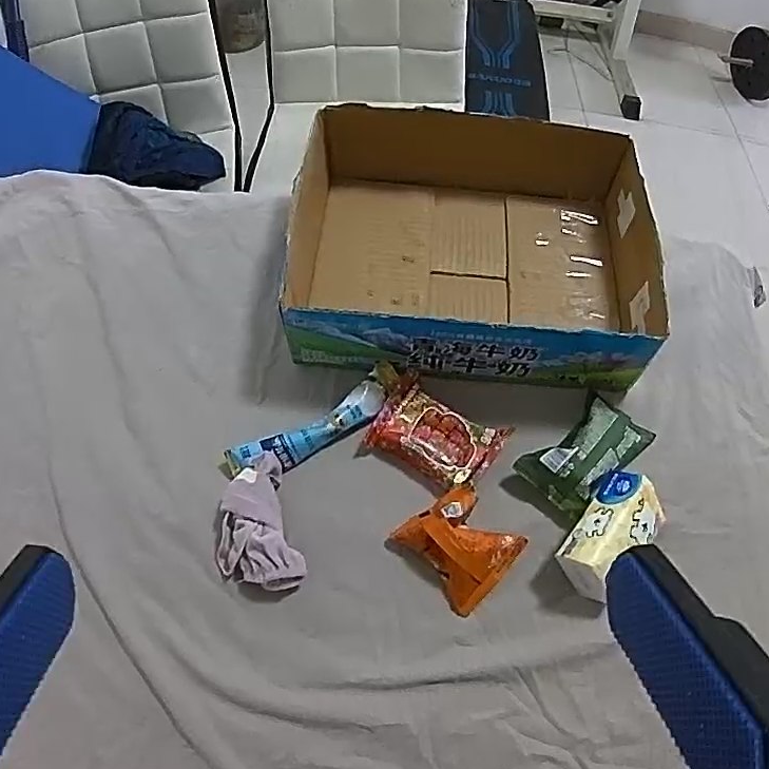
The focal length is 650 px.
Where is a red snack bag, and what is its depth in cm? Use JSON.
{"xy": [418, 429], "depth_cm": 55.3}
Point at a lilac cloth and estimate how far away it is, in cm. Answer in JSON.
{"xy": [254, 548], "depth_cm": 49.3}
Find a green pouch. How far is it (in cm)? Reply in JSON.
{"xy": [606, 439], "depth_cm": 52.7}
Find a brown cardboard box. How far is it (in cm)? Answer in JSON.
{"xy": [447, 244], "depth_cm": 66.9}
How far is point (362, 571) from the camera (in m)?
0.513
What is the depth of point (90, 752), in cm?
43.1
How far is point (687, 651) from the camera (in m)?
0.084
